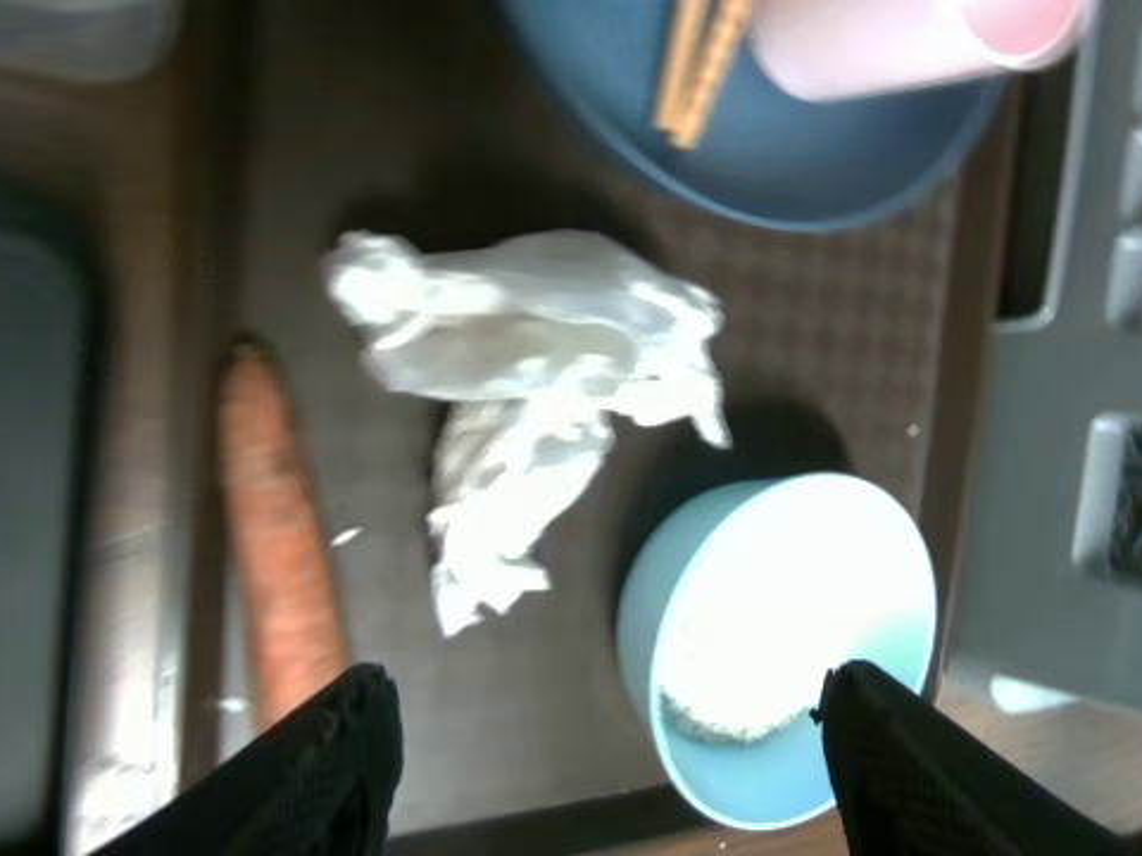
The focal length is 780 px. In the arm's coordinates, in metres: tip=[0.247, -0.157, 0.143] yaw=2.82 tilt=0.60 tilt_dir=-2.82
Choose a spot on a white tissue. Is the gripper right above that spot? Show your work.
White tissue: at (538, 331)
Going straight down, the gripper lands at: (355, 493)
Error right in the image: about 0.033 m
Error up in the image: about 0.047 m
Image right, in the arm's axes = (cos(yaw), sin(yaw)) = (cos(2.82), sin(2.82)) = (-0.949, 0.316)
Image up, in the arm's axes = (-sin(yaw), cos(yaw)) = (-0.316, -0.949)
Move = error right * image right + error up * image up = 0.033 * (-0.949, 0.316) + 0.047 * (-0.316, -0.949) = (-0.046, -0.034) m
Target = tip + move = (0.247, -0.157) + (-0.046, -0.034) = (0.201, -0.191) m
Distance to move = sqrt((-0.046)^2 + (-0.034)^2) = 0.057 m
Lined up (within 0.02 m)? 0.057 >= 0.02, so no
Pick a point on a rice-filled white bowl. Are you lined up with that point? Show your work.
Rice-filled white bowl: at (786, 559)
Going straight down, the gripper lands at: (355, 493)
Error right in the image: about 0.149 m
Error up in the image: about -0.034 m
Image right, in the arm's axes = (cos(yaw), sin(yaw)) = (cos(2.82), sin(2.82)) = (-0.949, 0.316)
Image up, in the arm's axes = (-sin(yaw), cos(yaw)) = (-0.316, -0.949)
Move = error right * image right + error up * image up = 0.149 * (-0.949, 0.316) + (-0.034) * (-0.316, -0.949) = (-0.131, 0.079) m
Target = tip + move = (0.247, -0.157) + (-0.131, 0.079) = (0.116, -0.078) m
Distance to move = sqrt((-0.131)^2 + 0.079^2) = 0.153 m
Lined up (within 0.02 m)? 0.153 >= 0.02, so no
